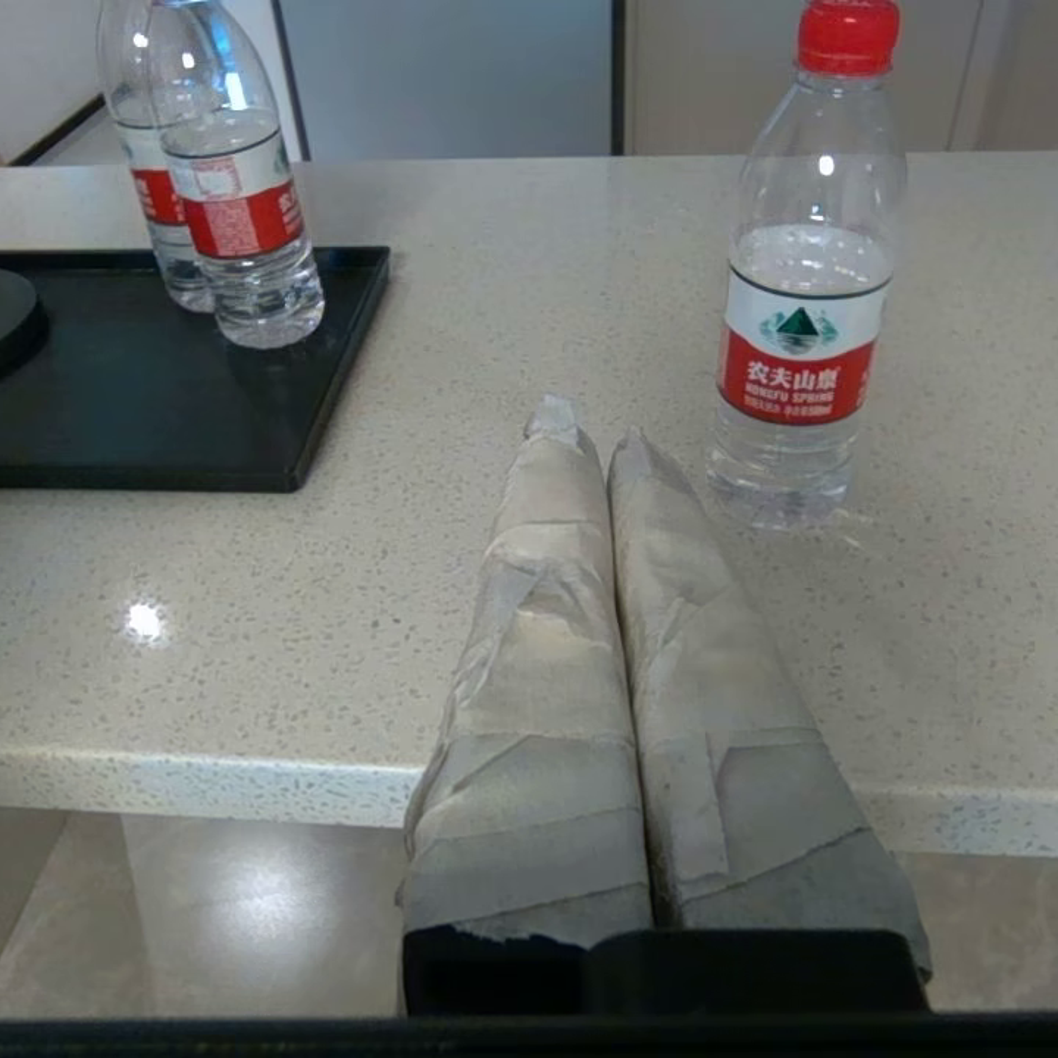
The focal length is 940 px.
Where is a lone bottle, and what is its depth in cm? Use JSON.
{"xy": [808, 279], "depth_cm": 32.8}
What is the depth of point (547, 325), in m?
0.537
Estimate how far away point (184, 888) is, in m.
1.220
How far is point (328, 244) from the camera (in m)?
0.635
